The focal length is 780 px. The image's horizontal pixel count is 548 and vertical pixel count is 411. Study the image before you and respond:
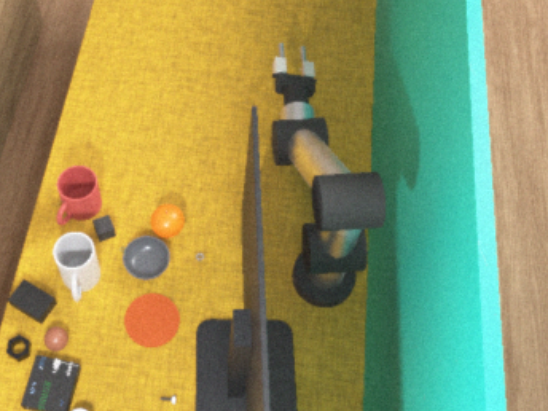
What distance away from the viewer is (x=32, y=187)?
7.208 ft

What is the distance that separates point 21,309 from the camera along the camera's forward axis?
1.360 meters

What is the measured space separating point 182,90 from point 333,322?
582 mm

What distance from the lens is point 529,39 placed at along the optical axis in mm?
2600

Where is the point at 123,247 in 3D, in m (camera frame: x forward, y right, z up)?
(1.451, -0.284, -0.080)

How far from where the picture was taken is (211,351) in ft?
4.489

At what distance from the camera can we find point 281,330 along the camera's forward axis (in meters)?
1.398

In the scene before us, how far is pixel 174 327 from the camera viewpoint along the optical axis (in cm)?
138.8

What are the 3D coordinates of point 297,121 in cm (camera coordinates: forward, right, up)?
(143.7, 4.0, 15.4)

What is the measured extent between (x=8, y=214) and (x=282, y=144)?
3.520 feet

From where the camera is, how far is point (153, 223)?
1.436 meters

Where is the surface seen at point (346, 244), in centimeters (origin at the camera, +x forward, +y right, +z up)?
(126.3, 11.1, -6.1)

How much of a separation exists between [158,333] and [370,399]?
42.3 cm

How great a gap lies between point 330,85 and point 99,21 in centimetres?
53.8

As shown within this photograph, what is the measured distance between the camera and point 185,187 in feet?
5.011

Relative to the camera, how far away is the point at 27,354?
1.329 meters
